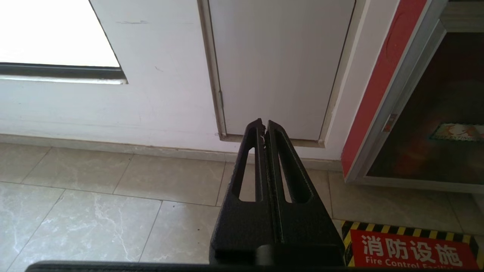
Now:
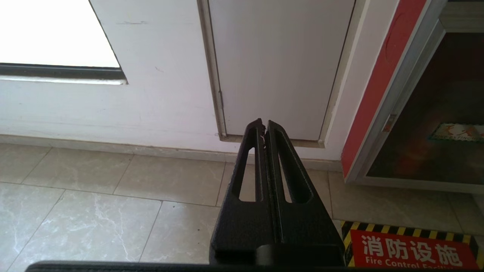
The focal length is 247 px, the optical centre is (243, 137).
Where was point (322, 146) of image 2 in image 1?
[322, 146]
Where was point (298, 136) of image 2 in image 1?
[298, 136]
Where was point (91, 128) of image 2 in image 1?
[91, 127]
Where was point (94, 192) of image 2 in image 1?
[94, 191]
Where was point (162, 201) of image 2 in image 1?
[161, 201]
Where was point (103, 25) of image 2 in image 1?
[102, 24]
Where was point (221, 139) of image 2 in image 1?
[220, 138]
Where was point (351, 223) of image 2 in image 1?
[351, 222]
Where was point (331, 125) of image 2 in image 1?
[331, 125]
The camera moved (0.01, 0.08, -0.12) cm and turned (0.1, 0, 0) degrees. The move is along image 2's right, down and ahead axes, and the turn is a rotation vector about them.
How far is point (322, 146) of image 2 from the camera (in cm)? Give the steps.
In image 1: (322, 146)
Lens distortion: small
With the camera's turn undone = (322, 146) rotated by (-0.1, 0, 0) degrees = (322, 146)
Parallax in x = 322 − 322 = 0 px, too small to triangulate
Depth by eye ≈ 130.2 cm
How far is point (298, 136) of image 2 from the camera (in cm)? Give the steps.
In image 1: (298, 136)
Lens distortion: small
With the camera's turn undone = (298, 136) rotated by (-0.1, 0, 0) degrees = (298, 136)
Parallax in x = 298 − 298 = 0 px, too small to triangulate
Depth by eye ≈ 132.1 cm
